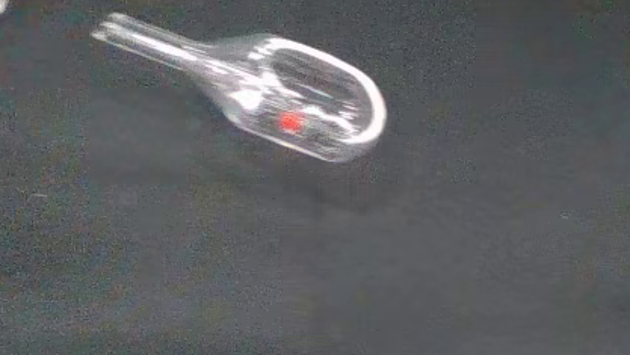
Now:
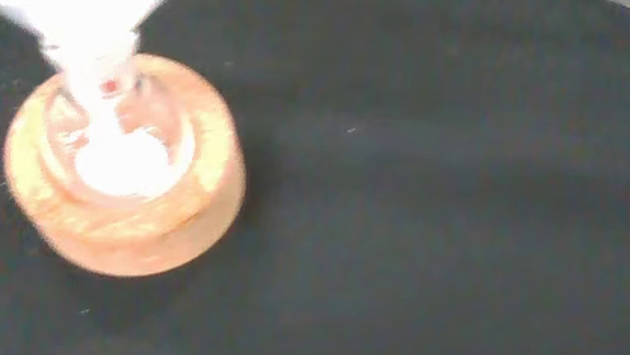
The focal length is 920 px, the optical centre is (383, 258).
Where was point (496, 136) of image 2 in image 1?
[87, 306]
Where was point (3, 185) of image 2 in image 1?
out of view
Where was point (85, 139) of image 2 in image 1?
out of view
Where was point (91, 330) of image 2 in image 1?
out of view
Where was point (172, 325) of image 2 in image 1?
out of view
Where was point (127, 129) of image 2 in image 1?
out of view
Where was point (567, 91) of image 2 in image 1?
[185, 243]
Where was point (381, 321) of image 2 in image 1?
out of view
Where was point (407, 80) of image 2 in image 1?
out of view
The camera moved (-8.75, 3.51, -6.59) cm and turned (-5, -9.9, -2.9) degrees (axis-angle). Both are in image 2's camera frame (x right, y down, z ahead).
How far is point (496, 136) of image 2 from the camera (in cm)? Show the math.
Same point in image 1: (87, 306)
Lens distortion: small
With the camera's turn undone = (87, 306) rotated by (5, 9.9, 2.9) degrees = (255, 215)
Parallax in x = 255 - 496 = -241 px
Pixels from centre = 255 - 383 = -128 px
Depth = (focal length * move right - pixels from centre * move ahead) / parallax = (920 * (-8.75) - (-128) * (-6.59)) / (-241) = (-8050 - 843.52) / (-241) = -8893.52 / (-241) = 36.9 cm
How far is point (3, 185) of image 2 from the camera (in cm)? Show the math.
Same point in image 1: out of view, so can't triangulate
Estimated depth: about 35.4 cm
